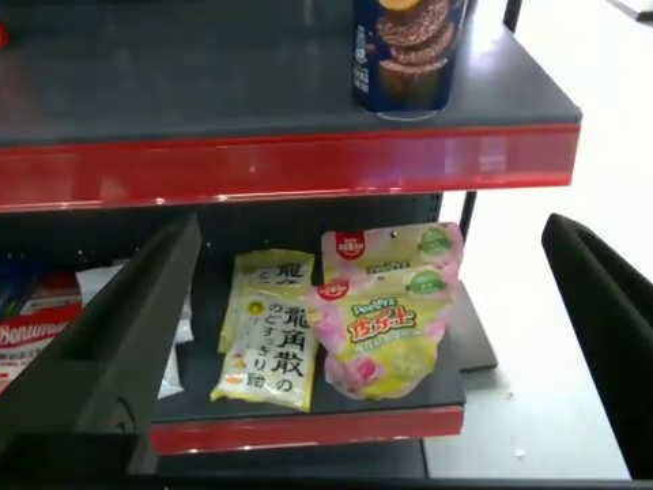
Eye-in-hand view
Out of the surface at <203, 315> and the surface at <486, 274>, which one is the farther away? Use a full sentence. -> Given the surface at <203, 315> and the surface at <486, 274>, the farther one from the lens is the surface at <486, 274>.
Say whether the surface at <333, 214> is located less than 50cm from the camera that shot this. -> no
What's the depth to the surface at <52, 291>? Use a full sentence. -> The surface at <52, 291> is at a depth of 71cm.
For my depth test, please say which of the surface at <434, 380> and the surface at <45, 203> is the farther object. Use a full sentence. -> From the camera's viewpoint, the farther of the surface at <434, 380> and the surface at <45, 203> is the surface at <434, 380>.
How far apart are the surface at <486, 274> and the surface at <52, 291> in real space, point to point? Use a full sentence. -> The direct distance between the surface at <486, 274> and the surface at <52, 291> works out to 129cm.
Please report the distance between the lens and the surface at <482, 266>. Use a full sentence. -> The surface at <482, 266> has a depth from the camera of 156cm.
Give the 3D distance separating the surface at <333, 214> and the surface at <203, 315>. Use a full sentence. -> Going straight from the surface at <333, 214> to the surface at <203, 315> covers 27cm.
